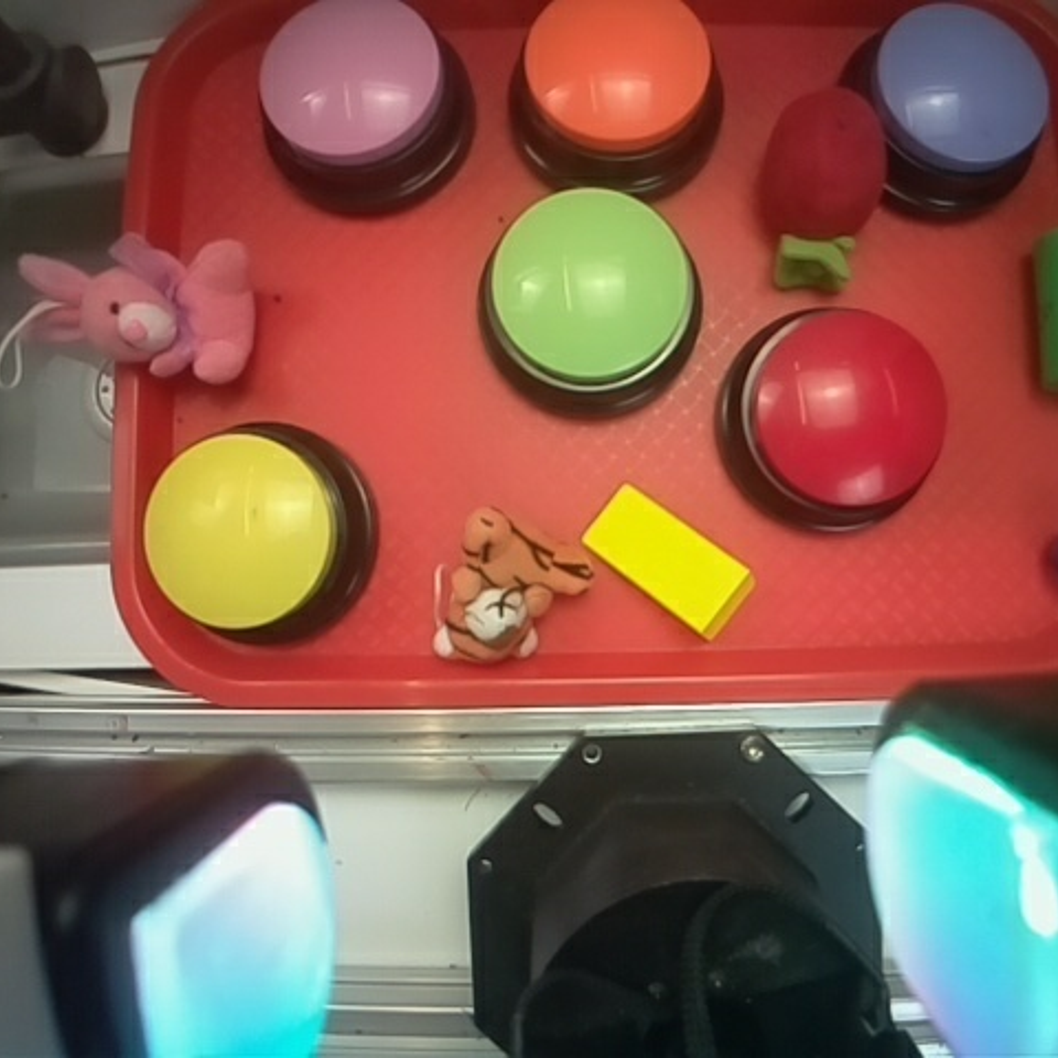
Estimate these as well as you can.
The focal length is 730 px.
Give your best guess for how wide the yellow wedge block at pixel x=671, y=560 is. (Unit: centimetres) 3 centimetres
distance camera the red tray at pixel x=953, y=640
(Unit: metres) 0.29 metres
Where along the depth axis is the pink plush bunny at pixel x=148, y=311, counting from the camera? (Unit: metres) 0.25 metres
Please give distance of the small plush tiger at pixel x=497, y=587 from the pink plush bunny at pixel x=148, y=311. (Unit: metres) 0.16 metres
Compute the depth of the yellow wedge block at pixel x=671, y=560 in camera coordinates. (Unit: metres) 0.28 metres
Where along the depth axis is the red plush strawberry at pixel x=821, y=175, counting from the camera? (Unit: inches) 10 inches
